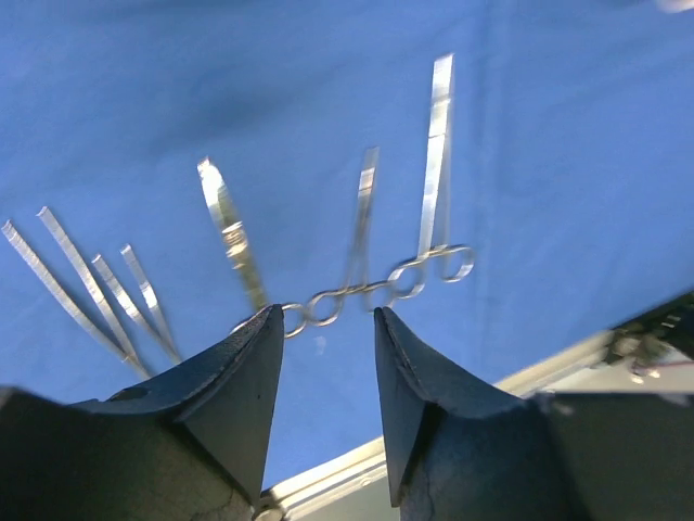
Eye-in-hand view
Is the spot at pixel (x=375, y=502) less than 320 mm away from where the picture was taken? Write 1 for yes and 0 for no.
0
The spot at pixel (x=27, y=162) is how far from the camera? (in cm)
18.4
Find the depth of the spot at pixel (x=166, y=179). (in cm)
21.0
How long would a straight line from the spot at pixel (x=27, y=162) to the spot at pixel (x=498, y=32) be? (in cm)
24.2
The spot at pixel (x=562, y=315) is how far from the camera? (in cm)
41.2
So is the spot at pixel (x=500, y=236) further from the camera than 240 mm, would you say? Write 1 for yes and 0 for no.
1
